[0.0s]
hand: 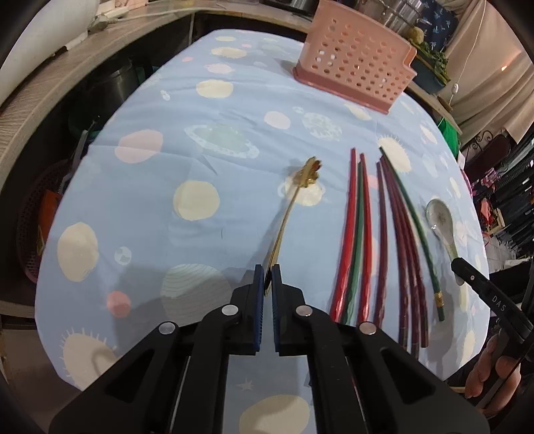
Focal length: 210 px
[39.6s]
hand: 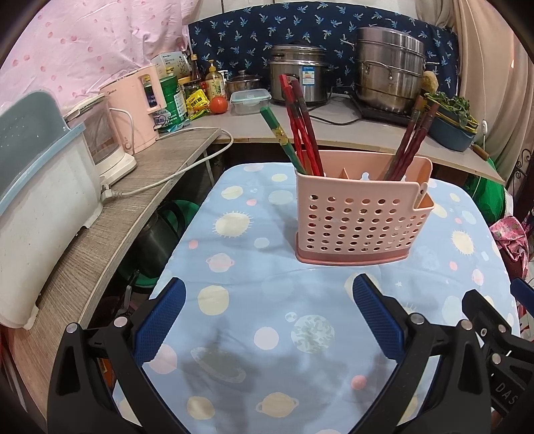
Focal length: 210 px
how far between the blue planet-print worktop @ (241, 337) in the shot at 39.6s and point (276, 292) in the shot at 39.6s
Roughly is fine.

About 78 millimeters.

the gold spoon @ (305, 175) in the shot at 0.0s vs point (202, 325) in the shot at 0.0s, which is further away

The gold spoon @ (305, 175) in the shot at 0.0s.

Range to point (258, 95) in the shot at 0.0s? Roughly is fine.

About 219 millimeters.

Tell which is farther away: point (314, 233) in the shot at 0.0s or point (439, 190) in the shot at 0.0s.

Point (439, 190) in the shot at 0.0s.

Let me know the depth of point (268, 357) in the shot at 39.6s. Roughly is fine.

About 199 millimeters.

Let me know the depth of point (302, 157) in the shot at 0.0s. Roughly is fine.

About 190 millimeters.

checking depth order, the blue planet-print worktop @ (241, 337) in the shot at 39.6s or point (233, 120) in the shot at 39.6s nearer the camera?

The blue planet-print worktop @ (241, 337) in the shot at 39.6s.

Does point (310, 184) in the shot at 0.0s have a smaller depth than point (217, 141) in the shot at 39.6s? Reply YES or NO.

YES.

